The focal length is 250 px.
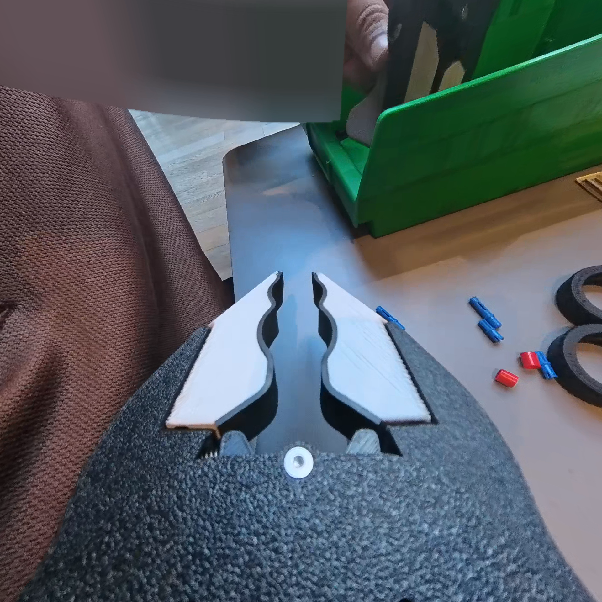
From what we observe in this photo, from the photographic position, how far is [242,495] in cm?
4.7

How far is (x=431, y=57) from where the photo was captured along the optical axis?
0.152 m

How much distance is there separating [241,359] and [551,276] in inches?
8.29

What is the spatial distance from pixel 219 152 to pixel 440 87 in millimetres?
2033

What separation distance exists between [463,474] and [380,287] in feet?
0.496

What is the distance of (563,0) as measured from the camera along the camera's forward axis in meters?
0.255

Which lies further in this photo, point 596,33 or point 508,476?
point 596,33

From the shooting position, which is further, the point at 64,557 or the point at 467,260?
the point at 467,260

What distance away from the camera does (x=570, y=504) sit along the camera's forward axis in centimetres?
11.5

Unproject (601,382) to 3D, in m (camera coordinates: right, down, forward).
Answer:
(0.160, 0.044, 0.135)

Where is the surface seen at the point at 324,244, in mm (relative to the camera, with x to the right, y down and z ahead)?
(22, -51, 230)

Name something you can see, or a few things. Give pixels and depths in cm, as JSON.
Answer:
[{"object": "tan table", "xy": [456, 293], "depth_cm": 17.9}]

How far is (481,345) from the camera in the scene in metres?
0.158

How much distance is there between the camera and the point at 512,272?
0.582 ft

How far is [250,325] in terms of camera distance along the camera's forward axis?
95mm

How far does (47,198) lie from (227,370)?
0.148 metres

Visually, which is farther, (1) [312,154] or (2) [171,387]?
(1) [312,154]

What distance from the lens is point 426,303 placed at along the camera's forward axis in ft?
0.590
